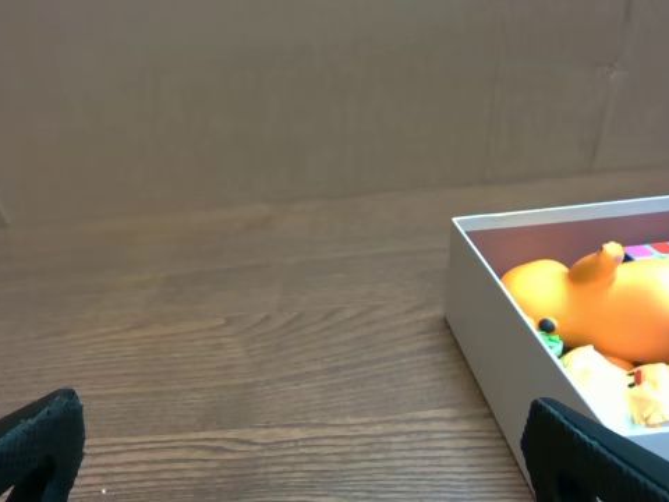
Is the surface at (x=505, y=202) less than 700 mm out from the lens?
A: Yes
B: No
A
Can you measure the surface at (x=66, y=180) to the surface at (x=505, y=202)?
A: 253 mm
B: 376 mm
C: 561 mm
C
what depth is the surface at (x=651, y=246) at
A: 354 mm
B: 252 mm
A
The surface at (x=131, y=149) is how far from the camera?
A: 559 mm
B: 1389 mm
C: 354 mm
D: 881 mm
A
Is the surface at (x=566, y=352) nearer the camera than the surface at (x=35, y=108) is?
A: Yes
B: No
A
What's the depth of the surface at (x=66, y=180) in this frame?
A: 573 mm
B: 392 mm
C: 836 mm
A
